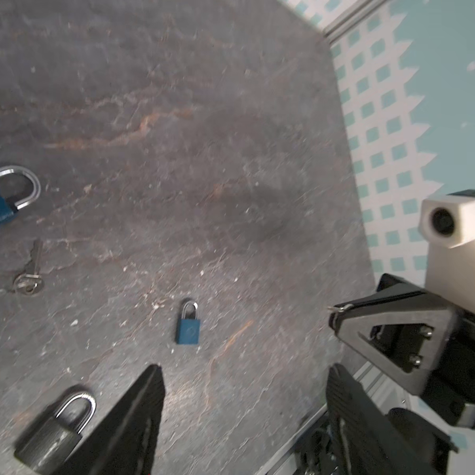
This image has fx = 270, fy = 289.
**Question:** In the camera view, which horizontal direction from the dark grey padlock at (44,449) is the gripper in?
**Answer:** right

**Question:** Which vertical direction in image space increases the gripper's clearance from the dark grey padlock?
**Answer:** up

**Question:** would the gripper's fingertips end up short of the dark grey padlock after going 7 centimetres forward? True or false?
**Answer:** False.

